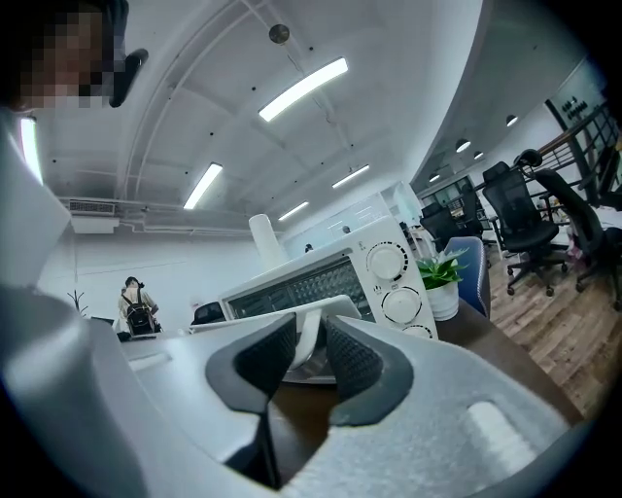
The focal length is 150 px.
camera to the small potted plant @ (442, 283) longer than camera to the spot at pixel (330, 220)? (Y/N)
N.
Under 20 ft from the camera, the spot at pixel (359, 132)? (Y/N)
Y.
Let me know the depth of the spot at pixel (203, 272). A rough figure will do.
10 ft.
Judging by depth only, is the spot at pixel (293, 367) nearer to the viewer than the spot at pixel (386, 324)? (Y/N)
Y.
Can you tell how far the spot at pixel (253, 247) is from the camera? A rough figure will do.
16 ft.
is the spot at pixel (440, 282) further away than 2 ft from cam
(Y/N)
N.
